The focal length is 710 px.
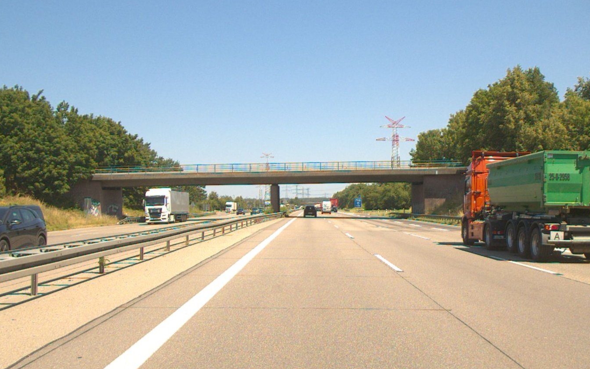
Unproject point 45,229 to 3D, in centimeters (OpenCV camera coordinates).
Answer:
(-767, 132, 2211)

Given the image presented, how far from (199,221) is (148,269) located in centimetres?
1654

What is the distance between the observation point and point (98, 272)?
16645 mm

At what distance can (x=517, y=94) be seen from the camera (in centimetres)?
7514

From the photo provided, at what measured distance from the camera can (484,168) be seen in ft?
92.6

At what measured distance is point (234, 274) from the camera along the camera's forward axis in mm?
15738

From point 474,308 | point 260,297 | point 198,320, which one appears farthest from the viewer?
point 260,297

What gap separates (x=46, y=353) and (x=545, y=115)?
248ft

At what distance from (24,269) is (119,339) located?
138 inches

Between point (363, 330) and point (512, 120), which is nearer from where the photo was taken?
point (363, 330)

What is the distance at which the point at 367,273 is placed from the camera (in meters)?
16.2

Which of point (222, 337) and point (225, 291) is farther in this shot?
point (225, 291)

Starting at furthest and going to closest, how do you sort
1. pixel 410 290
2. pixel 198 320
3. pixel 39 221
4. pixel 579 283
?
pixel 39 221 > pixel 579 283 > pixel 410 290 > pixel 198 320

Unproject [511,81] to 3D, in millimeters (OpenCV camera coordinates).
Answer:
(23588, -10740, 76198)

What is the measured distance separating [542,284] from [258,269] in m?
6.73

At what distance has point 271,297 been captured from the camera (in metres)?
11.8

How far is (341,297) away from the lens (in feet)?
38.7

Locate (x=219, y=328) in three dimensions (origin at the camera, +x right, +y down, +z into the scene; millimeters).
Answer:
(-948, 1711, 8838)

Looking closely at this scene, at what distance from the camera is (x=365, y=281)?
14409 mm

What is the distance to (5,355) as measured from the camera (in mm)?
7358

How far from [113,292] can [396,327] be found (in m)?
5.83

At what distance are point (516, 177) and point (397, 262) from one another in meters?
6.18

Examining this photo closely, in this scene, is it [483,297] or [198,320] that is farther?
[483,297]
